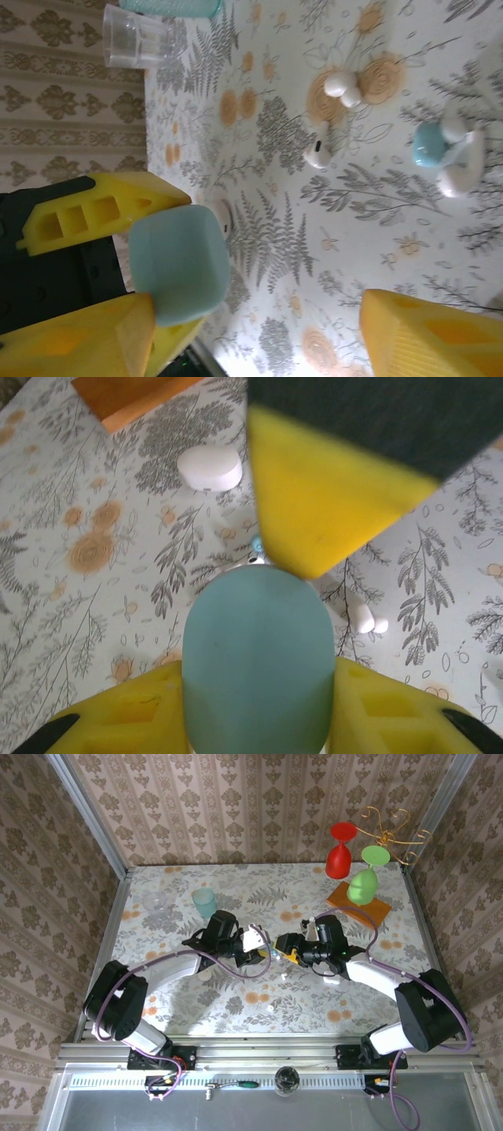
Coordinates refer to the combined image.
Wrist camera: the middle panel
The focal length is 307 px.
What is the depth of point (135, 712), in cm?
6.8
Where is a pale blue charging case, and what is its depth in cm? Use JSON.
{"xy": [257, 660], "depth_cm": 7.2}
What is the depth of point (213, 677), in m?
0.074
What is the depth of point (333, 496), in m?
0.054
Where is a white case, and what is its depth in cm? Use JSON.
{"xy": [209, 467], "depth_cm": 27.1}
